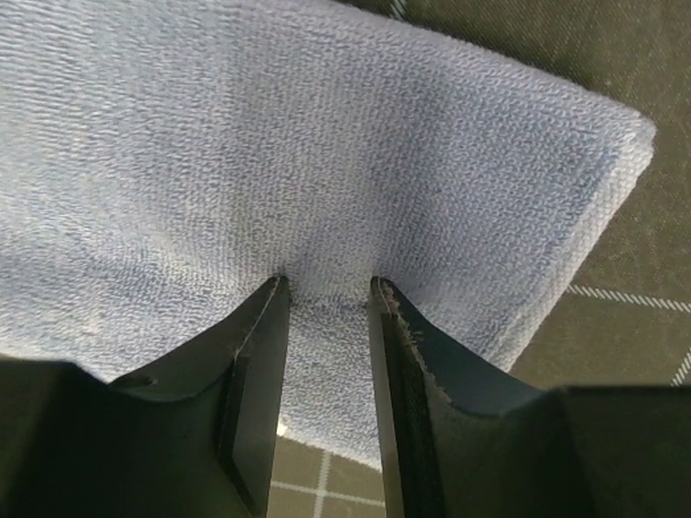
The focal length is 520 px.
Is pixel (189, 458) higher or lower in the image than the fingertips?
lower
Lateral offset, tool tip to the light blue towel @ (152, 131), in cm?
left: 4
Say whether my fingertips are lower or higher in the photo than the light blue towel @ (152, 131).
lower
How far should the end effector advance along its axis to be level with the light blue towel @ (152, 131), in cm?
2
